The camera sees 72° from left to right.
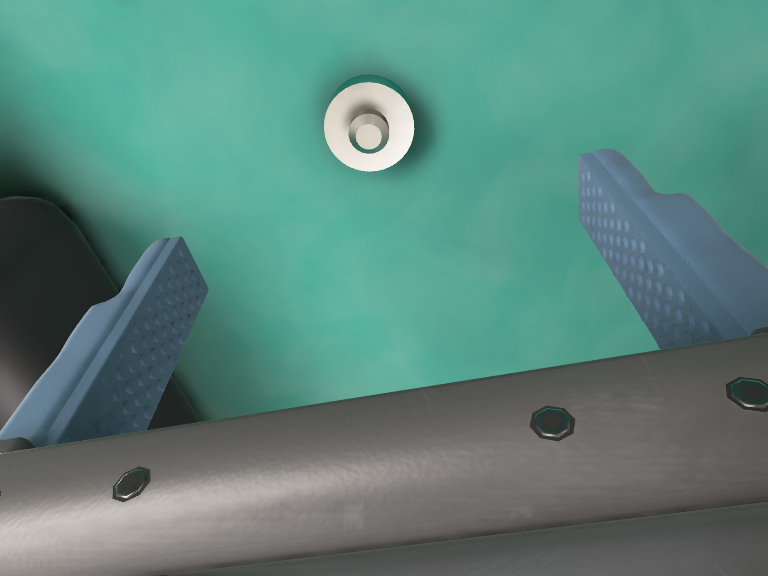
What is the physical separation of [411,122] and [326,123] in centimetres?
3.4

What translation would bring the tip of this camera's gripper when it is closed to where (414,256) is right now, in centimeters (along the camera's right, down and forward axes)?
(1.7, 0.2, 11.1)

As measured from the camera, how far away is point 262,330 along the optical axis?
0.29 m

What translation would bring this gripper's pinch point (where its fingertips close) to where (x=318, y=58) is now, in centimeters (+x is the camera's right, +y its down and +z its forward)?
(-2.4, -7.3, 5.7)

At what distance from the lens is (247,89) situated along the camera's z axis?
216mm

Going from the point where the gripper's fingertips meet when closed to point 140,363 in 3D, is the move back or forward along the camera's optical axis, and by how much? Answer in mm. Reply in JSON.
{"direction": "back", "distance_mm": 30}

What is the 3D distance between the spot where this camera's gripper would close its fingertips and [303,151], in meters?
0.10

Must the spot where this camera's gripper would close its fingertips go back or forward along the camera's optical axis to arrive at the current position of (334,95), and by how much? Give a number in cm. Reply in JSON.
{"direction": "forward", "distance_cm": 5.8}

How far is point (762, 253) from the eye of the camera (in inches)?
10.33

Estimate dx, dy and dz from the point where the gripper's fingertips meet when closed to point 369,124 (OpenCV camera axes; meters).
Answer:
(-0.004, -0.045, 0.051)

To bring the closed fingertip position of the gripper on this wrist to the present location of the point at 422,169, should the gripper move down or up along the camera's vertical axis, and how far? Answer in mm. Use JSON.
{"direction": "up", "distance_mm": 35}

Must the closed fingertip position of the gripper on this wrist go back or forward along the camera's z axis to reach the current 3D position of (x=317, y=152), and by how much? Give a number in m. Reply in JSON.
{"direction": "forward", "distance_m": 0.079}

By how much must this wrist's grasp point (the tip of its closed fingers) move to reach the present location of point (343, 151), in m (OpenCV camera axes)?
(-0.015, -0.039, 0.067)

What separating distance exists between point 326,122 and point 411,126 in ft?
0.11

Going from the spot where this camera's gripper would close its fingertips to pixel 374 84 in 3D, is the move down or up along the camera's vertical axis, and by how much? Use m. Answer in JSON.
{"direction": "up", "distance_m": 0.060}

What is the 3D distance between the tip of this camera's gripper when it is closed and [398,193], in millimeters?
95

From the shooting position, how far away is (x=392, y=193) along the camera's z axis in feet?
0.80

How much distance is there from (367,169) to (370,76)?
36mm

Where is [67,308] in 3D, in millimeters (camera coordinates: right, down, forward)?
(-130, 8, 219)

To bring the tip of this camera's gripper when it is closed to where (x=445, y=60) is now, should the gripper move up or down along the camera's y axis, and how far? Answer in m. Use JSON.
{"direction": "up", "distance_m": 0.072}
